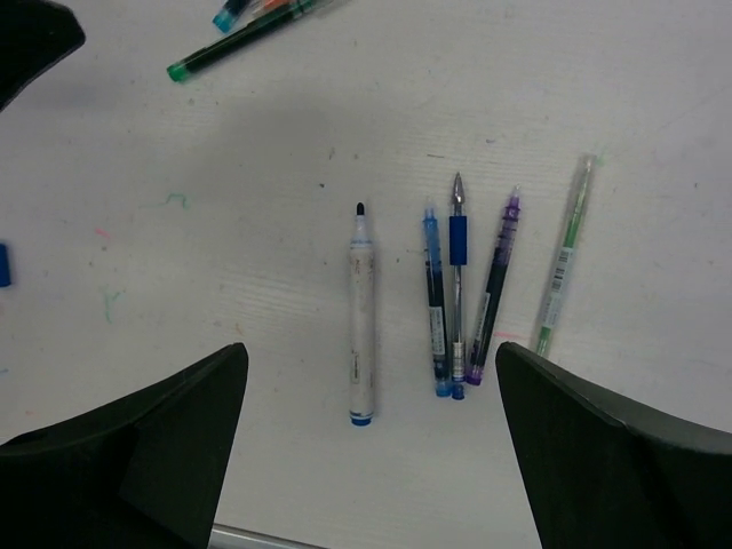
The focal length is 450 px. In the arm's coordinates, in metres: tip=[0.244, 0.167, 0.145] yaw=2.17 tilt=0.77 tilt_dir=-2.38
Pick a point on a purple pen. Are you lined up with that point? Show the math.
Purple pen: at (501, 256)
Where the gripper would land, going straight down: (405, 284)
Gap right in the picture: about 0.056 m
Gap up in the picture: about 0.019 m
Picture right, in the arm's axes = (cos(yaw), sin(yaw)) = (cos(2.17), sin(2.17)) = (-0.564, 0.826)
Picture up, in the arm's axes = (-sin(yaw), cos(yaw)) = (-0.826, -0.564)
Move = gap right * picture right + gap up * picture up = 0.056 * (-0.564, 0.826) + 0.019 * (-0.826, -0.564) = (-0.047, 0.036) m
Target = tip + move = (0.244, 0.167) + (-0.047, 0.036) = (0.197, 0.203) m
Distance to move = sqrt((-0.047)^2 + 0.036^2) = 0.059 m
Lined up (within 0.02 m)? 0.059 >= 0.02, so no
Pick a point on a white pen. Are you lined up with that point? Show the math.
White pen: at (361, 246)
Where the gripper would land, going straight down: (405, 284)
Gap right in the picture: about -0.027 m
Gap up in the picture: about 0.024 m
Picture right, in the arm's axes = (cos(yaw), sin(yaw)) = (cos(2.17), sin(2.17)) = (-0.564, 0.826)
Picture up, in the arm's axes = (-sin(yaw), cos(yaw)) = (-0.826, -0.564)
Move = gap right * picture right + gap up * picture up = -0.027 * (-0.564, 0.826) + 0.024 * (-0.826, -0.564) = (-0.005, -0.036) m
Target = tip + move = (0.244, 0.167) + (-0.005, -0.036) = (0.239, 0.131) m
Distance to move = sqrt((-0.005)^2 + (-0.036)^2) = 0.036 m
Lined up (within 0.02 m)? 0.036 >= 0.02, so no
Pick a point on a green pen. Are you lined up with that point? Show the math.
Green pen: at (586, 170)
Where the gripper would land, going straight down: (405, 284)
Gap right in the picture: about 0.102 m
Gap up in the picture: about 0.068 m
Picture right, in the arm's axes = (cos(yaw), sin(yaw)) = (cos(2.17), sin(2.17)) = (-0.564, 0.826)
Picture up, in the arm's axes = (-sin(yaw), cos(yaw)) = (-0.826, -0.564)
Move = gap right * picture right + gap up * picture up = 0.102 * (-0.564, 0.826) + 0.068 * (-0.826, -0.564) = (-0.114, 0.046) m
Target = tip + move = (0.244, 0.167) + (-0.114, 0.046) = (0.130, 0.213) m
Distance to move = sqrt((-0.114)^2 + 0.046^2) = 0.123 m
Lined up (within 0.02 m)? 0.123 >= 0.02, so no
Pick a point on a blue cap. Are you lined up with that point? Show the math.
Blue cap: at (4, 248)
Where the gripper would land, going straight down: (405, 284)
Gap right in the picture: about -0.284 m
Gap up in the picture: about 0.020 m
Picture right, in the arm's axes = (cos(yaw), sin(yaw)) = (cos(2.17), sin(2.17)) = (-0.564, 0.826)
Picture up, in the arm's axes = (-sin(yaw), cos(yaw)) = (-0.826, -0.564)
Move = gap right * picture right + gap up * picture up = -0.284 * (-0.564, 0.826) + 0.020 * (-0.826, -0.564) = (0.144, -0.246) m
Target = tip + move = (0.244, 0.167) + (0.144, -0.246) = (0.388, -0.079) m
Distance to move = sqrt(0.144^2 + (-0.246)^2) = 0.285 m
Lined up (within 0.02 m)? 0.285 >= 0.02, so no
